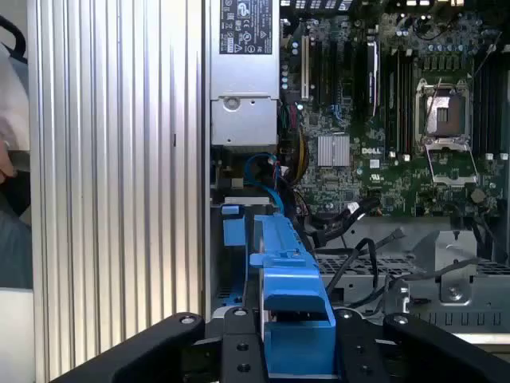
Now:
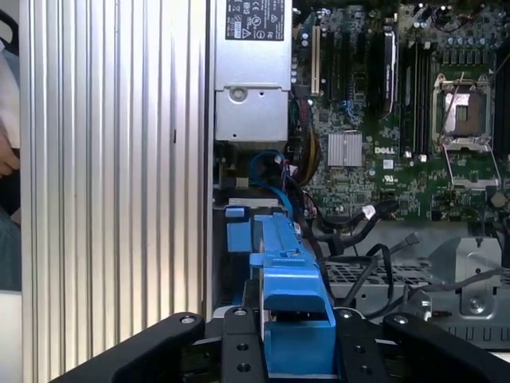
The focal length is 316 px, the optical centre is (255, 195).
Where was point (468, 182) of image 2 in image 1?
[448, 179]
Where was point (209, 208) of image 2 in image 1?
[207, 207]
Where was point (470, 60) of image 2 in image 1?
[449, 65]
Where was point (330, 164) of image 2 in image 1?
[320, 164]
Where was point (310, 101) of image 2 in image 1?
[300, 106]
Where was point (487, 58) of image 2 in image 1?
[465, 63]
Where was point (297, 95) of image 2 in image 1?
[287, 101]
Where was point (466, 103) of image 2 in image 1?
[446, 105]
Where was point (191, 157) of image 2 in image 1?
[190, 159]
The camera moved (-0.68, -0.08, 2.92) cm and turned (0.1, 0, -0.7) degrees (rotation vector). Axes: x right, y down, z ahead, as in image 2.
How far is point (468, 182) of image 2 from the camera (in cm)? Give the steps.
Same point in image 1: (448, 179)
Lens distortion: small
Without the rotation = (448, 179) rotated by (-0.1, 0, 0.7) degrees = (448, 182)
Disparity in x = 448 - 468 = -20 px
Pixels from centre = 448 - 255 = 193 px
Depth = (focal length * move right - pixels from centre * move ahead) / disparity = (316 * (-0.68) - 193 * 2.92) / (-20) = (-214.88 - 563.56) / (-20) = -778.44 / (-20) = 38.9 cm
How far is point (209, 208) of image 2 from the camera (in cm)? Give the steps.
Same point in image 1: (207, 207)
Lens distortion: small
Without the rotation = (207, 207) rotated by (-0.1, 0, 0.7) degrees = (207, 207)
Disparity in x = 207 - 209 = -2 px, too small to triangulate
Estimated depth ≈ 27.2 cm
